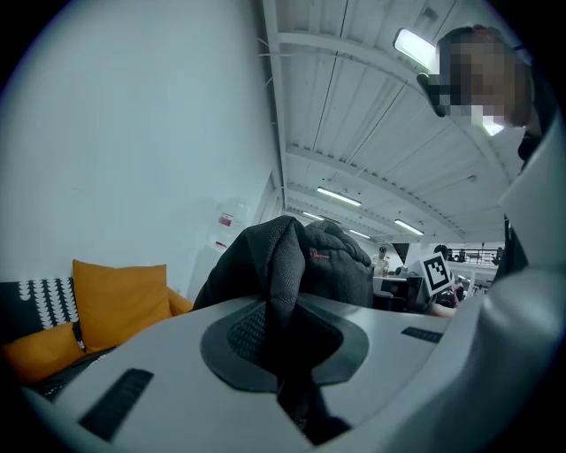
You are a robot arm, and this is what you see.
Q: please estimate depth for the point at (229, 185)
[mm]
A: 1399 mm
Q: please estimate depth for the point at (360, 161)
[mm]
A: 2260 mm
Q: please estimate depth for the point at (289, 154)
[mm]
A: 2570 mm
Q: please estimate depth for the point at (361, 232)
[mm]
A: 4579 mm
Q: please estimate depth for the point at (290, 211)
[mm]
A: 4911 mm
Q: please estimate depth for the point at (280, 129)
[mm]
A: 1915 mm
